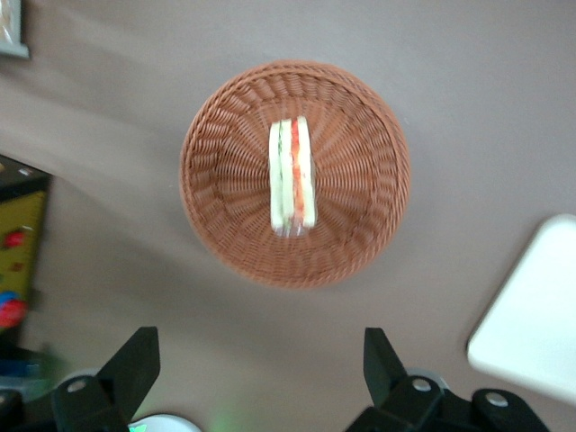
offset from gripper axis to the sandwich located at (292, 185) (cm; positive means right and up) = [2, 5]
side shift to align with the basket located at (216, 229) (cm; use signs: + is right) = -9
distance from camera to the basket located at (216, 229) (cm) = 49
